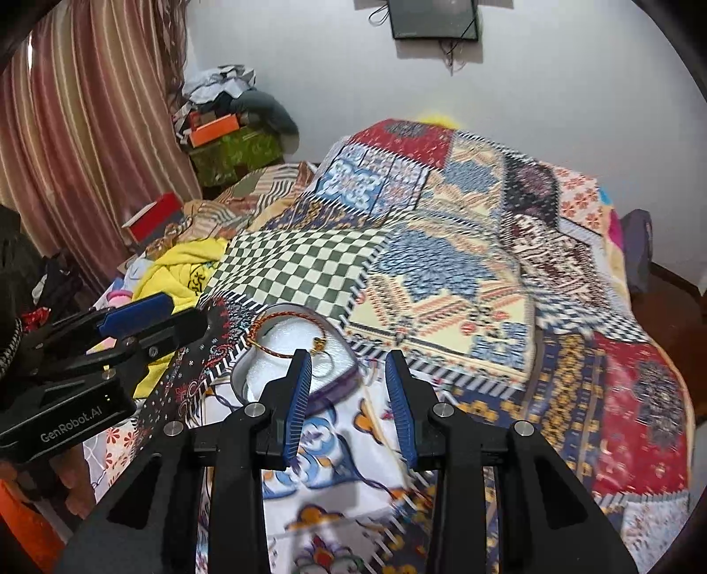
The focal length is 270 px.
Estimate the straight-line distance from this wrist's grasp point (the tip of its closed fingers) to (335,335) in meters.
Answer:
0.096

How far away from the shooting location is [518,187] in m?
0.478

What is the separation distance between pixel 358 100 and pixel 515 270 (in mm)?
1360

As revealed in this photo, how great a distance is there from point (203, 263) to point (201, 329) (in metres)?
0.416

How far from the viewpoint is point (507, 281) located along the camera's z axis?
10.37 inches

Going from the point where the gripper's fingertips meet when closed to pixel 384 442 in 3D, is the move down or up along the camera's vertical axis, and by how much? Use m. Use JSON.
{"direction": "down", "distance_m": 0.079}

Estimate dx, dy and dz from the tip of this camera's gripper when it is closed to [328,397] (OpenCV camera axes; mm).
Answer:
(-13, 45, 71)

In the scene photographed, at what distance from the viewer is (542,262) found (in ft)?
1.287

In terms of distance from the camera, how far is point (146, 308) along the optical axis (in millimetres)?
150

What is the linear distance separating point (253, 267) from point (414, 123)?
0.605 m

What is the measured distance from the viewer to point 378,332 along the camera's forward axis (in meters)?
0.243

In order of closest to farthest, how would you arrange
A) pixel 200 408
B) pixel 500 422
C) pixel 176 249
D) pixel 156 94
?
pixel 500 422 → pixel 200 408 → pixel 176 249 → pixel 156 94

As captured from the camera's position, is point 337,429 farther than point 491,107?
No

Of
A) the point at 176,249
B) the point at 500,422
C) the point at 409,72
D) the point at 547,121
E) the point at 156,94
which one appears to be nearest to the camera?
the point at 500,422

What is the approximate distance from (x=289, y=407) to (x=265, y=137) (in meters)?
1.771

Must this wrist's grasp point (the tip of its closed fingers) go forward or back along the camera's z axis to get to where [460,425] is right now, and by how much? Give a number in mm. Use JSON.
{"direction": "back", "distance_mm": 61}

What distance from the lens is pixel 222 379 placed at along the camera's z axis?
0.231m

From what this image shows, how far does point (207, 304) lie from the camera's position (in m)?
0.328

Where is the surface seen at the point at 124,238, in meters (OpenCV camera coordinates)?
(-1.379, -0.337, 1.272)

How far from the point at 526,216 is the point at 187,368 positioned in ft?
2.050

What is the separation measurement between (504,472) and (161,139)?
2.027 metres

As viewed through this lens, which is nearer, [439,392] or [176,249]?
[439,392]

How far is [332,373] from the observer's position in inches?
7.85

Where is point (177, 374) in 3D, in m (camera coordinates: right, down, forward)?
(-0.191, 0.095, 0.260)

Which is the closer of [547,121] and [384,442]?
[384,442]

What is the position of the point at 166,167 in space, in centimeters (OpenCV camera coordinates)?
(-116.6, -81.7, 136.8)

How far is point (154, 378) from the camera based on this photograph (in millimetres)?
363
